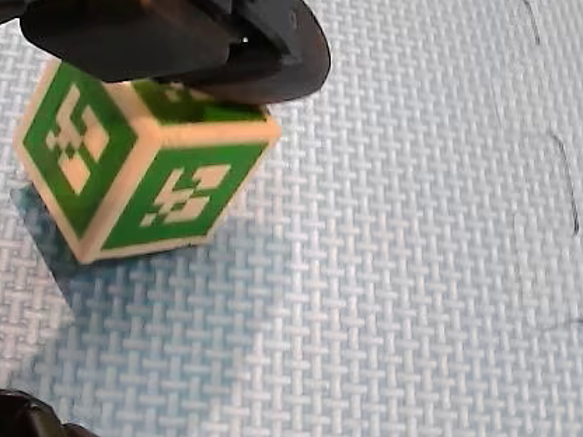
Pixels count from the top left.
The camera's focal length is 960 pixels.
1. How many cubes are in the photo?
Just one
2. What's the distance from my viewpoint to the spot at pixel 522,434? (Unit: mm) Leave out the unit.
199
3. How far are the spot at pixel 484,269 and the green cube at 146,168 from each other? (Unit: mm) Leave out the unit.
93
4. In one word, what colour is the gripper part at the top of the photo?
Black
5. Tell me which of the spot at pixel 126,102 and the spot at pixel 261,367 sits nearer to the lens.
spot at pixel 126,102
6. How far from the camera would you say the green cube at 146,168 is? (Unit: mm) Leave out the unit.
158
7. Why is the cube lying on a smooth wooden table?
The cube is not on a smooth wooden table; it is over a light surface with a woven-looking texture.
